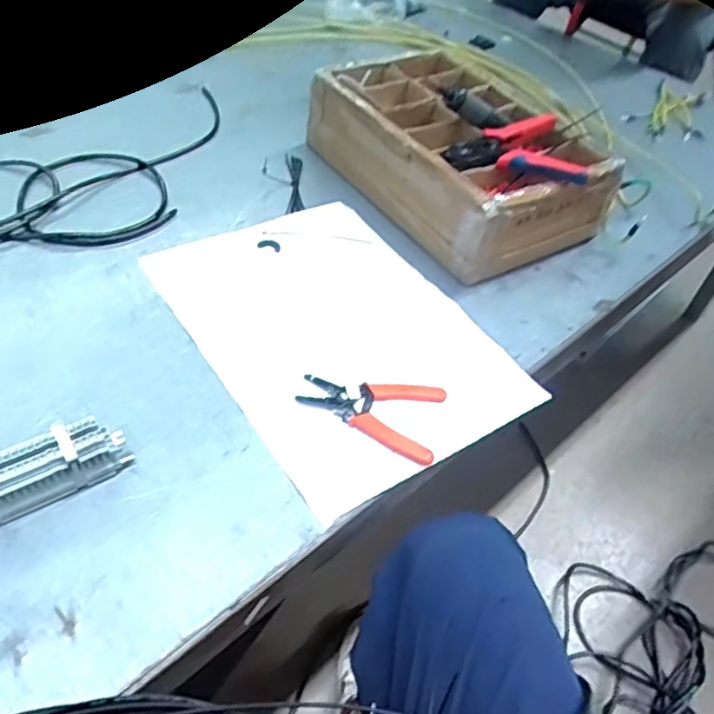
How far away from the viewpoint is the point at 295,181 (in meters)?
0.99

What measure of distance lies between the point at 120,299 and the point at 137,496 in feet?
0.93

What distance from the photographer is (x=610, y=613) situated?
1050 millimetres

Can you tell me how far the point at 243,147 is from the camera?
104.1 centimetres

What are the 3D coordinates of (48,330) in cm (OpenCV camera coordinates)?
(-33.9, -2.9, 71.6)

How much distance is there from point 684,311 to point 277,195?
4.104 feet

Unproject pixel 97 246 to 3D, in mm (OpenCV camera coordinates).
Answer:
(-333, -142, 836)

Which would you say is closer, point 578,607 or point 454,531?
point 454,531

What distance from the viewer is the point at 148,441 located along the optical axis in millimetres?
622

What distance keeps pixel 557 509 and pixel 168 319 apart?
0.82 m

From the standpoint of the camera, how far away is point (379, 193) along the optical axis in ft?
3.14

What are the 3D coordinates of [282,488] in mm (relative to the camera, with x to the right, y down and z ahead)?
(-70, 123, 610)

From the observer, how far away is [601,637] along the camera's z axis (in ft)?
3.33

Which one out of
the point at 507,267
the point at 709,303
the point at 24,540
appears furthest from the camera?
the point at 709,303

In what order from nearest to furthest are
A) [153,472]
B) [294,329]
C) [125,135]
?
[153,472], [294,329], [125,135]

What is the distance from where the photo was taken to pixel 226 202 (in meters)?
0.93

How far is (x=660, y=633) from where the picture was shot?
102.6 centimetres

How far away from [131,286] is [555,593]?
0.81 m

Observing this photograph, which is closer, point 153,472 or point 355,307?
point 153,472

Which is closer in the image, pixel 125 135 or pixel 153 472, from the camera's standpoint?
pixel 153 472

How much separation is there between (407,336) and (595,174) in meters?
0.34

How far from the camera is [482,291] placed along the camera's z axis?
85.3 cm

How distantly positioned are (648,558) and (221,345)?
2.893 ft
